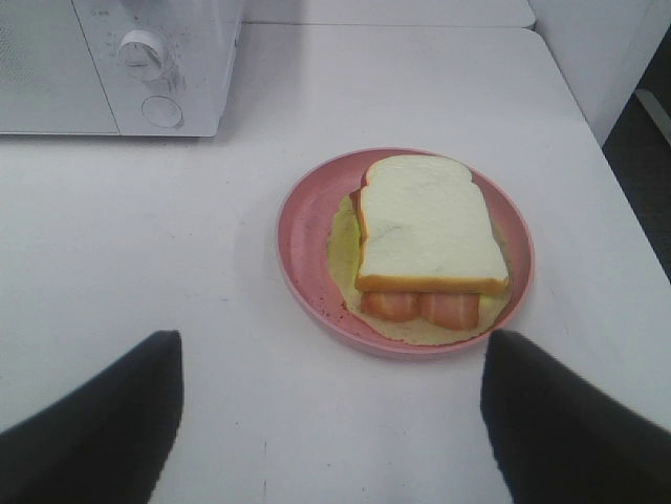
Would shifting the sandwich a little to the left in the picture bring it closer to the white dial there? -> Yes.
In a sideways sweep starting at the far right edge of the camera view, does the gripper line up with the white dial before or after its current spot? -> After.
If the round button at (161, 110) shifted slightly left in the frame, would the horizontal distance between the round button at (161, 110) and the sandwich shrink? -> No.
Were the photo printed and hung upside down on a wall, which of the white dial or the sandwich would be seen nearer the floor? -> The white dial.
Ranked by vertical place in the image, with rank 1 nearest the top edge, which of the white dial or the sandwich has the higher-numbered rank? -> The sandwich.
